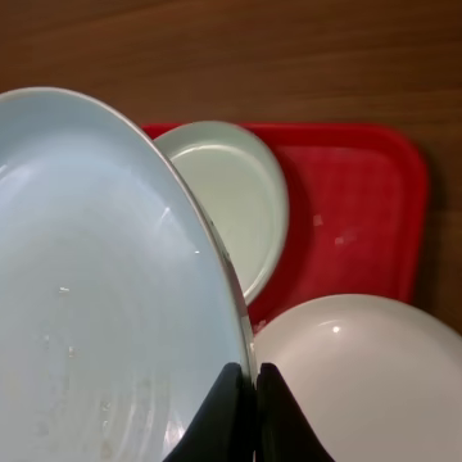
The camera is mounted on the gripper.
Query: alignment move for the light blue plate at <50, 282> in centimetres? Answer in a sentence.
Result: In the wrist camera view, aligning the jaws with the light blue plate at <50, 282> takes a move of 6.3 cm left and 0.1 cm up.
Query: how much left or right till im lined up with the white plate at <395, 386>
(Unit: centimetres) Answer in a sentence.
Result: Lining my fingers up with the white plate at <395, 386> takes a sideways move of 8.7 cm right.
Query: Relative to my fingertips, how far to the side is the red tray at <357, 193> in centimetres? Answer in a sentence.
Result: To line the gripper up with the red tray at <357, 193>, it needs to move 7.7 cm right.
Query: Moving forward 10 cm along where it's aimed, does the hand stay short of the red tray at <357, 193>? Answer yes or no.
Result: Yes
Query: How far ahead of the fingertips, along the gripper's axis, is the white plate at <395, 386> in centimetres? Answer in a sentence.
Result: The approach depth from the fingertips to the white plate at <395, 386> is about 11.6 cm.
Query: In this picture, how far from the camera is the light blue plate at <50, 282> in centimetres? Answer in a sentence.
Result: The camera is separated from the light blue plate at <50, 282> by 13.1 cm.
